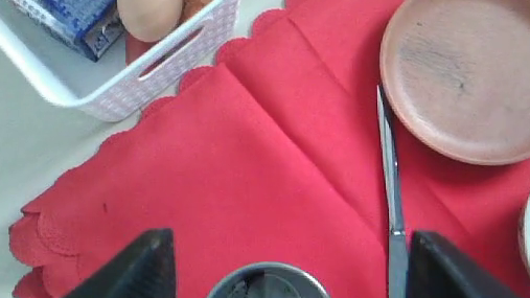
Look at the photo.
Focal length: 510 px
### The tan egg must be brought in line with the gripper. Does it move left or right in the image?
right

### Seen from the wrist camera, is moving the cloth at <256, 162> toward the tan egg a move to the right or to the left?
left

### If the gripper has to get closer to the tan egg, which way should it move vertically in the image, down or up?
up

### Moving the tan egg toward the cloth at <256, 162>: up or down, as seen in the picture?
down

